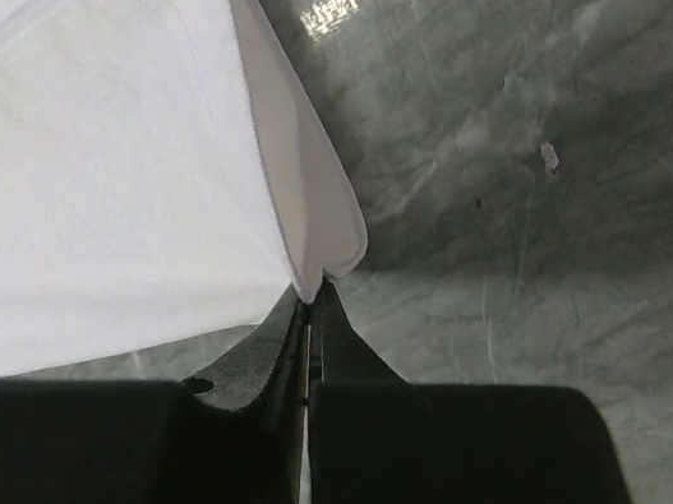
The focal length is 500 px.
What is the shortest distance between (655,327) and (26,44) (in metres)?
0.199

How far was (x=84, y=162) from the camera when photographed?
16.0cm

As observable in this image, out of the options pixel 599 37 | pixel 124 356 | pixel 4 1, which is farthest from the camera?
pixel 124 356

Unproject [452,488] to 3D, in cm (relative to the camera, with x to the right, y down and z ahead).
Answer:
(0.7, 1.4, 3.0)

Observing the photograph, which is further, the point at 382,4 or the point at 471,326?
the point at 471,326

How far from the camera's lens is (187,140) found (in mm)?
147

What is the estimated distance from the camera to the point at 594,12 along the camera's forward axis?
10.7 cm

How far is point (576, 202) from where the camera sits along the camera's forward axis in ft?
0.421

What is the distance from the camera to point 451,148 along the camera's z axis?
13.1 centimetres

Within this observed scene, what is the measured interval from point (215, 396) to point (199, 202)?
3.88 inches

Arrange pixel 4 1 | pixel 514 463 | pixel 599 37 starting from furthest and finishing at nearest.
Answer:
pixel 4 1 → pixel 599 37 → pixel 514 463

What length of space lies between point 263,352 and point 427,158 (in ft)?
0.235

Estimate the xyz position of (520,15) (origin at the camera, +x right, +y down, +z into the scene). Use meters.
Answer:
(0.042, -0.054, 0.111)

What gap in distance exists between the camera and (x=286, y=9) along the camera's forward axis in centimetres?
12.5

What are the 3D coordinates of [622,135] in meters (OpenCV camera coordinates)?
(0.068, -0.027, 0.117)

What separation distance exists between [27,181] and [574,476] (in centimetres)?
18.9

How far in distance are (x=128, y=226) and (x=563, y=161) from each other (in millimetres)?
135

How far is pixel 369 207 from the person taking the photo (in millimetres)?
146

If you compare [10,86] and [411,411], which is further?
[10,86]

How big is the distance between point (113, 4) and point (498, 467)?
0.482 feet

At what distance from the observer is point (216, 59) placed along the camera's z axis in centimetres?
13.2

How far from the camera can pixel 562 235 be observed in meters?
0.134

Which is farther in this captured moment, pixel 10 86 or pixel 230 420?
pixel 10 86
